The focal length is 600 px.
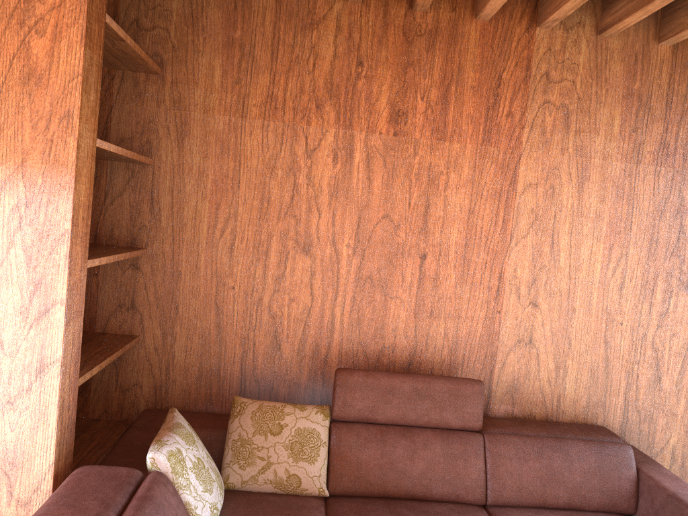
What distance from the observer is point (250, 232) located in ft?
8.45

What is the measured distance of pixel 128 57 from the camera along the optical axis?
2245 millimetres

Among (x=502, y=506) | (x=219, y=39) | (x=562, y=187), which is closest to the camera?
(x=502, y=506)

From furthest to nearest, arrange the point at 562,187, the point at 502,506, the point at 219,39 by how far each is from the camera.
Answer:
the point at 562,187 > the point at 219,39 > the point at 502,506

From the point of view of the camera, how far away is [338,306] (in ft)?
8.63

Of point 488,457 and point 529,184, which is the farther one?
point 529,184

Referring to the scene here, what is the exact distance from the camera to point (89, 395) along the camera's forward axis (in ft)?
8.44

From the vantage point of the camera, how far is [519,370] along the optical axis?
2.72 m

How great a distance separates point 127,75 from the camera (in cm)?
249

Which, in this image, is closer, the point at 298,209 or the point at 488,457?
the point at 488,457

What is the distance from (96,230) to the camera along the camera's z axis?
2.53m

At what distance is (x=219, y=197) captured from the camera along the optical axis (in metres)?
2.55

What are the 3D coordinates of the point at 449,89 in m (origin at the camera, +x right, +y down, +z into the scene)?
(0.42, -0.75, 2.60)

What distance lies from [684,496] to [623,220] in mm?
1168

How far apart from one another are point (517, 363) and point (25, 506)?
6.50 ft

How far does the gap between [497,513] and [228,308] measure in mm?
1375

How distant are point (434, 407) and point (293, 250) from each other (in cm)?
89

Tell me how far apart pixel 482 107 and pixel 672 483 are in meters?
1.72

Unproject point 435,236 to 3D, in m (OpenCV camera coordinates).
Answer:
(0.36, -0.11, 2.64)

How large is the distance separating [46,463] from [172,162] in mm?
1288

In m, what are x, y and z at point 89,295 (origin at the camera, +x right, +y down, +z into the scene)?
(-1.13, 0.14, 2.54)

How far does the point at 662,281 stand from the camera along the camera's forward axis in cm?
274
